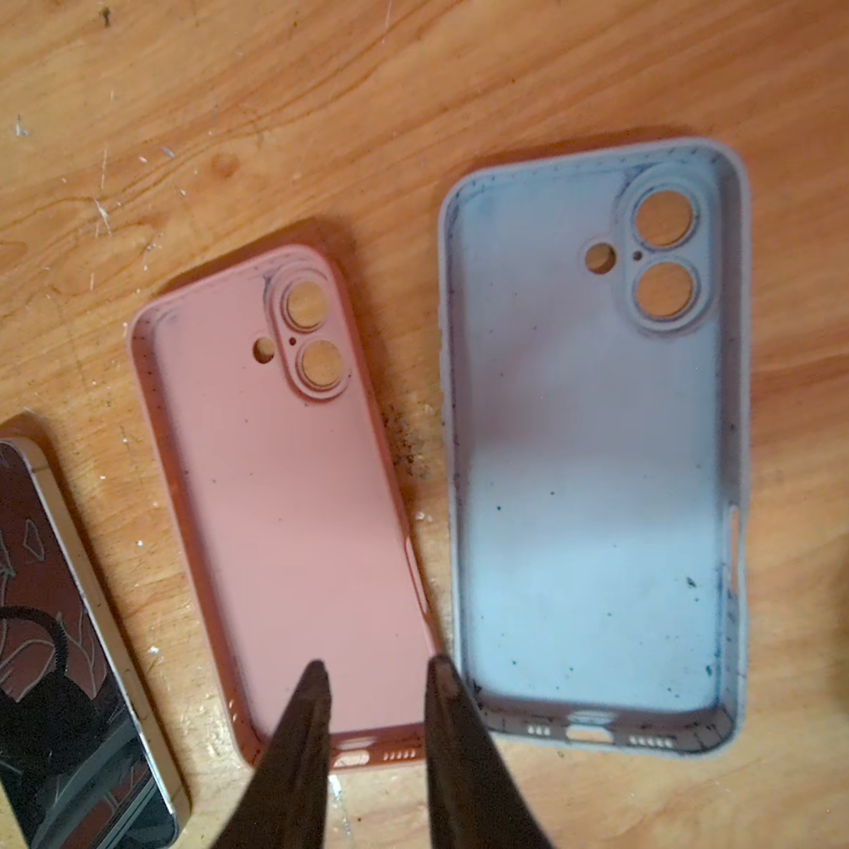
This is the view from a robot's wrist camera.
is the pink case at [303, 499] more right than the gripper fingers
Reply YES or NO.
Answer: NO
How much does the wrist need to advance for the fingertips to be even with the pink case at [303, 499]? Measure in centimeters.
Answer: Approximately 6.2 cm.
